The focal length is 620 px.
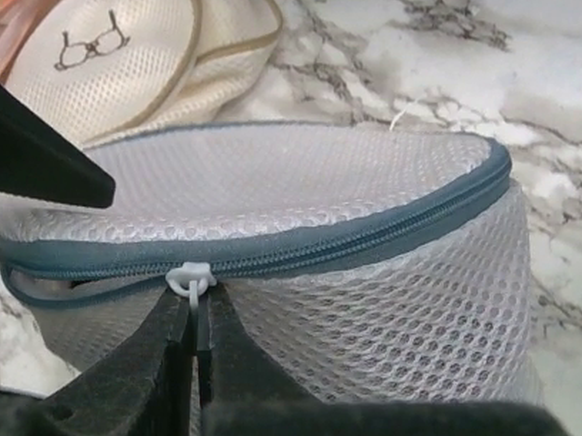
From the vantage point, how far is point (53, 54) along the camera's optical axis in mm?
415

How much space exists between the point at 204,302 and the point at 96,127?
285mm

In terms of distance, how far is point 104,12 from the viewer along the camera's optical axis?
42.2cm

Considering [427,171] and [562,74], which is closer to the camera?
[427,171]

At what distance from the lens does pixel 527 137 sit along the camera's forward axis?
0.33 meters

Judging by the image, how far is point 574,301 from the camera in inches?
11.13

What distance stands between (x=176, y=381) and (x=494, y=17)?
334mm

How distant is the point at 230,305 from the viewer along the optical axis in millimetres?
124

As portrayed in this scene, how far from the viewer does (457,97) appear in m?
0.35

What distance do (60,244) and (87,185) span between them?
16mm

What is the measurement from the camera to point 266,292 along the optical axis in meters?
0.14

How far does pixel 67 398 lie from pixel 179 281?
55mm

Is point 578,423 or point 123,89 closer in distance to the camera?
point 578,423

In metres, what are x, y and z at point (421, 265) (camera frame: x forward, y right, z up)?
(0.141, 0.028, -0.011)

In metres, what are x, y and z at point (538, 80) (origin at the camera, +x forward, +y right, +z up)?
(0.340, 0.129, 0.073)

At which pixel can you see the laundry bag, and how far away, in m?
[286, 255], 0.131 m

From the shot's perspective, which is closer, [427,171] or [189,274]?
[189,274]

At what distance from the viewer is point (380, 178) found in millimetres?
160
